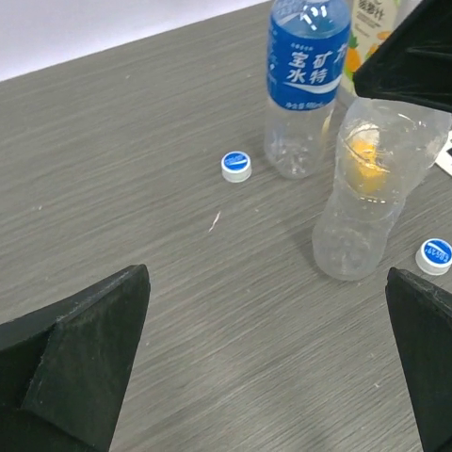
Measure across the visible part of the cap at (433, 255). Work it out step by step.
Physical size ~ 2.8 cm
Opposite edges: (421, 247), (449, 266)
Apparent size = sqrt((449 - 421)**2 + (266 - 247)**2) = 34 px
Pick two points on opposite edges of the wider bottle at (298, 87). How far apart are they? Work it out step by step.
Physical size ~ 5.5 cm
Opposite edges: (267, 85), (336, 90)
Apparent size = sqrt((336 - 267)**2 + (90 - 85)**2) = 69 px
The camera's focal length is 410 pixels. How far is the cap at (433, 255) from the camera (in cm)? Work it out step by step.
Distance = focal length * physical size / apparent size = 410 * 2.8 / 34 = 33.8 cm
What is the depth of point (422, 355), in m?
0.12
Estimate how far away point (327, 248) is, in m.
0.33
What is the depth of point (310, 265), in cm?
36.6
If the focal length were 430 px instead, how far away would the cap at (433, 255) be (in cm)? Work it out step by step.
Distance = focal length * physical size / apparent size = 430 * 2.8 / 34 = 35.4 cm
